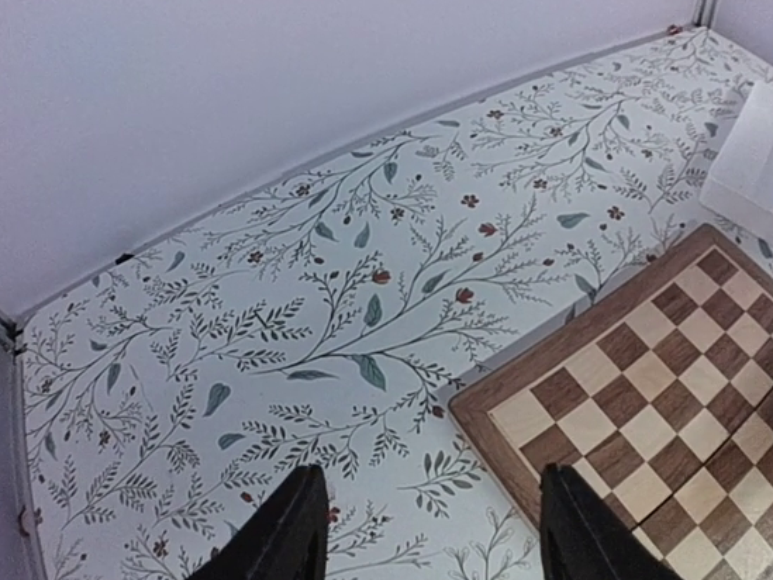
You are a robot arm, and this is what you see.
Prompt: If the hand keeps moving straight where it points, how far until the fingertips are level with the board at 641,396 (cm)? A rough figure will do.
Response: Approximately 16 centimeters

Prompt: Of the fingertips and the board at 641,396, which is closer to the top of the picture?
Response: The board at 641,396

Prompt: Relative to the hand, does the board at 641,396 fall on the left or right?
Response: Right

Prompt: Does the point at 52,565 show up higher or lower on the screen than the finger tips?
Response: Lower

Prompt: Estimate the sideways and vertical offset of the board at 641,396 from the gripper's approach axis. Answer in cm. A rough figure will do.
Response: Right 14 centimeters, down 14 centimeters

